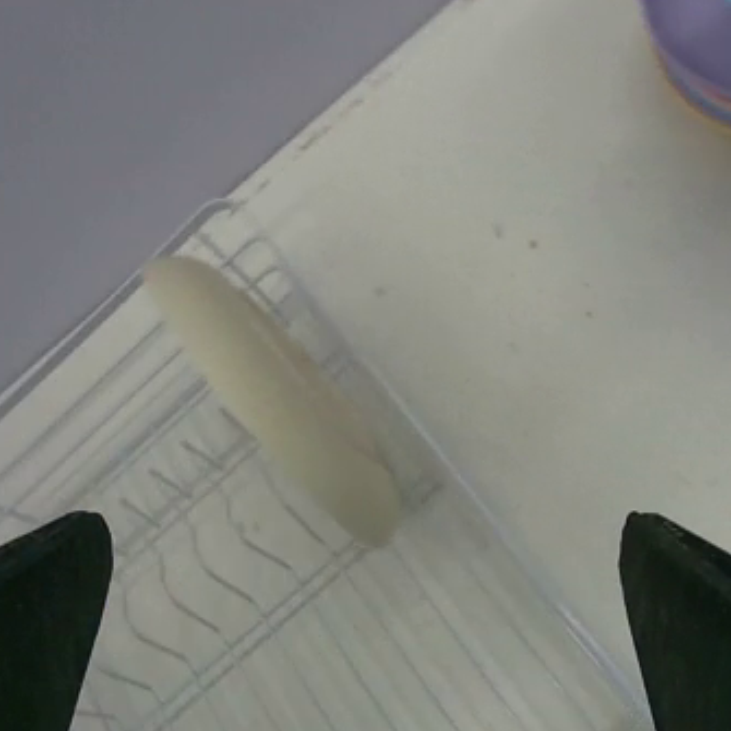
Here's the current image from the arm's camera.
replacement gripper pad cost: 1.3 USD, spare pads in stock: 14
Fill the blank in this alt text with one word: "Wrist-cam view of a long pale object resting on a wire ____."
Rack

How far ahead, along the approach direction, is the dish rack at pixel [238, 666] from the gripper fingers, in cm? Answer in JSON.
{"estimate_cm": 14.8}

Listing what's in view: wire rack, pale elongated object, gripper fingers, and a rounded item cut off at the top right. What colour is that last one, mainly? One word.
Purple

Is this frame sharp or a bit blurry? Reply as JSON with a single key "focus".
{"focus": "a bit blurry"}

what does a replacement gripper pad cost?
1.3 USD each

